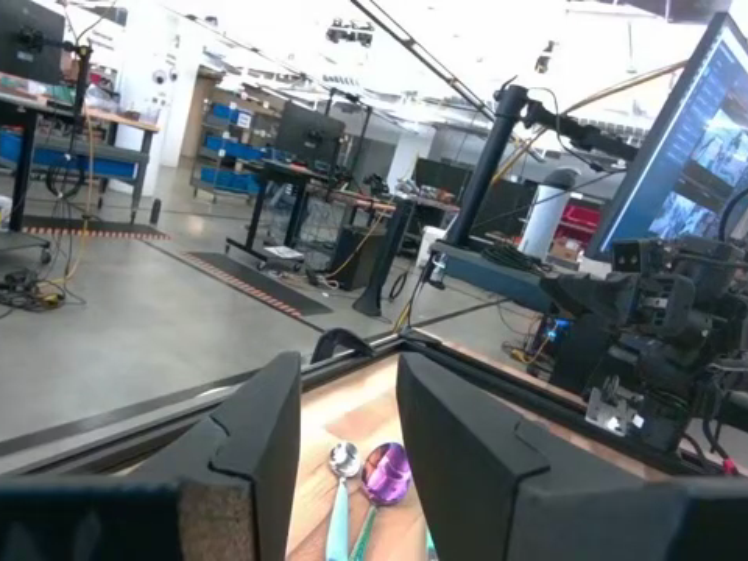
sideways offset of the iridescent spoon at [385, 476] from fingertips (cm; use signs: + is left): -5.9
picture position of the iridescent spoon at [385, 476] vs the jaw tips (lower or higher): lower
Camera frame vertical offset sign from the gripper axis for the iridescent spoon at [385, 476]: down
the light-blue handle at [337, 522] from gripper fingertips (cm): 31.4
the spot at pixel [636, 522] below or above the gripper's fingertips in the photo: below
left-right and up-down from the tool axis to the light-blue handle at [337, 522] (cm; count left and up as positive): [-1.3, -24.2]
